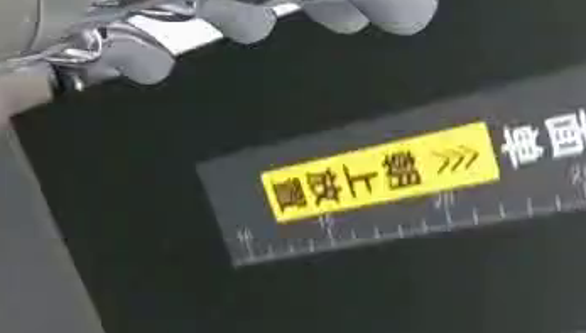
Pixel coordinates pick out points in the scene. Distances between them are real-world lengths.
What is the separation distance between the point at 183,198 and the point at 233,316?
5.8 centimetres

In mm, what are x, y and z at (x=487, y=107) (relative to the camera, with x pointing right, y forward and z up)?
(65, 249, 20)

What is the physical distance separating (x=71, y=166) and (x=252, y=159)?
0.305 ft

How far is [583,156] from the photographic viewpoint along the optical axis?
0.794ft

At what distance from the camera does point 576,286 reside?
0.257 metres

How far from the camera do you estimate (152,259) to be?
326 millimetres

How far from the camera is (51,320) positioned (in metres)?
0.327

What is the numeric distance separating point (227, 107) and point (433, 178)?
0.278ft

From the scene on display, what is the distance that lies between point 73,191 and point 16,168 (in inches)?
1.14

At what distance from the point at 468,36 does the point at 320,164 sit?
7.3 cm

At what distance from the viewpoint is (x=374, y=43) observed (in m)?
0.257

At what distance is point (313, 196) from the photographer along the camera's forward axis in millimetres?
285

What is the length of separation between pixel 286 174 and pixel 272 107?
2.7 centimetres

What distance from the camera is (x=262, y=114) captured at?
11.10 inches

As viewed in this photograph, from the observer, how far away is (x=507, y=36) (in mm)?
239

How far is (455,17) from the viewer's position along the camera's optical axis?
0.800 feet

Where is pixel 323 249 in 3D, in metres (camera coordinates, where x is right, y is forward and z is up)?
(0.012, 0.291, -0.033)

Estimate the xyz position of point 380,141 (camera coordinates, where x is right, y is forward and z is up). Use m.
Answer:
(0.032, 0.267, 0.009)
